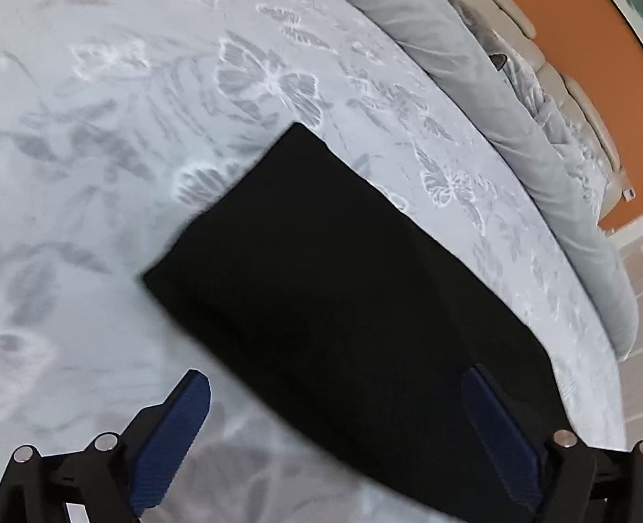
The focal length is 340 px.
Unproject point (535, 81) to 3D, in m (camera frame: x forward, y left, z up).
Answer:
(1.006, -0.835, 0.722)

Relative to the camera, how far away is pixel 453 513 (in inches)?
6.95

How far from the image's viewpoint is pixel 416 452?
18.1 centimetres

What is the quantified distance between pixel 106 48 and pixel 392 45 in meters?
0.678

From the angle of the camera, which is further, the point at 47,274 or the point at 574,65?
the point at 574,65

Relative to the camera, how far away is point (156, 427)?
72 mm

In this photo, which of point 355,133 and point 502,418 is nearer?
point 502,418

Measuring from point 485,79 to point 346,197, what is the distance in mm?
757

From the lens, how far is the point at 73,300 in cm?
11.8

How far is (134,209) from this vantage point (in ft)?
0.503

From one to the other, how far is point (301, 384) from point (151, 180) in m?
0.136

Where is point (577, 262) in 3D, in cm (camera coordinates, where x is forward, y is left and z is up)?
(80.4, -76.3, 0.6)

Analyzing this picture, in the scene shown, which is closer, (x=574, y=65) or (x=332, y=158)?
(x=332, y=158)

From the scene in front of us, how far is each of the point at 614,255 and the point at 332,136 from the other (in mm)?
1118

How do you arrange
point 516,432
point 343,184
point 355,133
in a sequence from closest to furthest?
point 516,432
point 343,184
point 355,133

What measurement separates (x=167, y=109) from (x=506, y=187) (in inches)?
26.47

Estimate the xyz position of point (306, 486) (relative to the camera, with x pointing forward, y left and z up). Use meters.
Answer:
(0.140, 0.008, -0.110)

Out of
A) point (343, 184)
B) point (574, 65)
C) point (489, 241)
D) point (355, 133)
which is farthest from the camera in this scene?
point (574, 65)

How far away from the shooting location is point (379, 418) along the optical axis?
0.180m

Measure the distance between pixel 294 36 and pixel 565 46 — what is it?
1805 mm

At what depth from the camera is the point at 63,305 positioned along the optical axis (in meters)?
0.114

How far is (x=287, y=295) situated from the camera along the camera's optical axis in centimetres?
18.0

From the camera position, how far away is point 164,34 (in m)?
0.226
